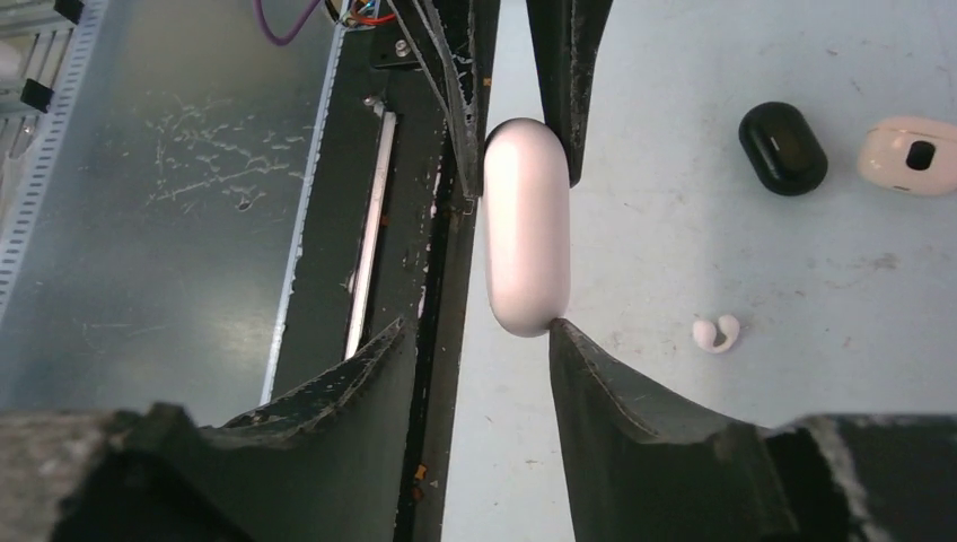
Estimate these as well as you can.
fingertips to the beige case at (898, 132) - 12.0 inches
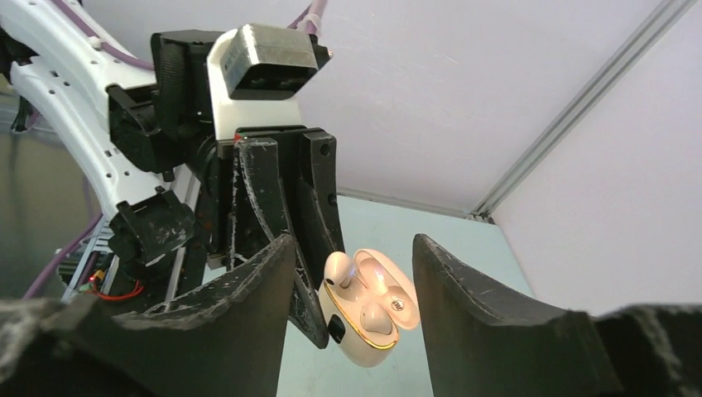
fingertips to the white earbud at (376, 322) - 2.2 inches
